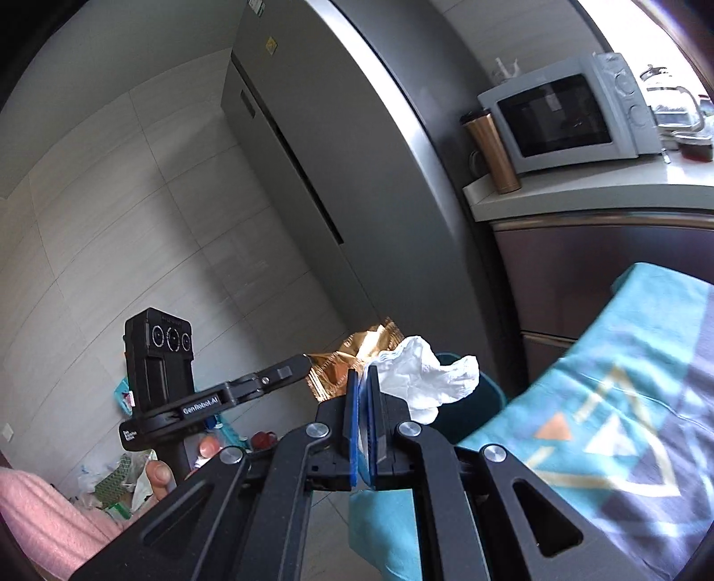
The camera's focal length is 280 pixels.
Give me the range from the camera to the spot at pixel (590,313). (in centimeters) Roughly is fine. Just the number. 45
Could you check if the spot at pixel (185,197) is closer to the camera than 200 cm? yes
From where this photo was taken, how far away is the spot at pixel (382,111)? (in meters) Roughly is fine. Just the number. 0.47
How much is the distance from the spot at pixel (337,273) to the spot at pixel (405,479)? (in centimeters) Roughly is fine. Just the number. 112
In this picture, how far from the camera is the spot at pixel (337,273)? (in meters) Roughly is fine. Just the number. 1.16
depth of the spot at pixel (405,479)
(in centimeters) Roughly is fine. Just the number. 7
